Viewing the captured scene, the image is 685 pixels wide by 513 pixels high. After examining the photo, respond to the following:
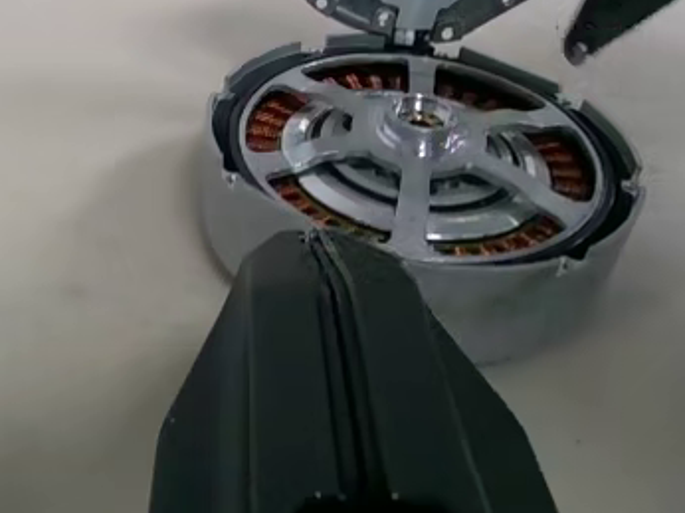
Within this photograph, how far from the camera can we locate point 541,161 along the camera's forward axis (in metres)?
0.176

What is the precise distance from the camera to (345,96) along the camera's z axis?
0.178 meters

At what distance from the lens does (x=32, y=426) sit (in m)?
0.130

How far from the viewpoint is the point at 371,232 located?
0.500 feet

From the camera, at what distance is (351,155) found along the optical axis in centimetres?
16.6

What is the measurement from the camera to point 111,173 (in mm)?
186

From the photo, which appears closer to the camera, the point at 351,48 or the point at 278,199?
the point at 278,199

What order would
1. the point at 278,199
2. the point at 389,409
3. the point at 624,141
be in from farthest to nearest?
the point at 624,141
the point at 278,199
the point at 389,409

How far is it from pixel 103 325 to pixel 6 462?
0.034m

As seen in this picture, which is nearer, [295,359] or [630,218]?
[295,359]

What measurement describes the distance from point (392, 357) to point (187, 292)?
10.0 cm

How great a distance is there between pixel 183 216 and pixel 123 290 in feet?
0.089

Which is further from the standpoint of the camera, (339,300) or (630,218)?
(630,218)

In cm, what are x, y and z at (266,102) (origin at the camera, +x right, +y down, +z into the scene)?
(-1.7, -3.5, 17.7)

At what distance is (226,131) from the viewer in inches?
6.53

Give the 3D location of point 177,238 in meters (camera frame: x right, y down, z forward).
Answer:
(-0.037, -0.004, 0.173)

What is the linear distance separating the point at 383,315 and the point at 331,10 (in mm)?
131

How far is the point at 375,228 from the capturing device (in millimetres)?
153

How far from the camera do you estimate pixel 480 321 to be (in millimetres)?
152

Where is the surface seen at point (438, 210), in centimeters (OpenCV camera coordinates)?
(1.9, -0.9, 16.0)

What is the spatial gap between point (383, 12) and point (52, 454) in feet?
0.403

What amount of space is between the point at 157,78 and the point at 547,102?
0.353 ft

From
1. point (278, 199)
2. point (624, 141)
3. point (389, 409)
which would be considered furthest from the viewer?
point (624, 141)
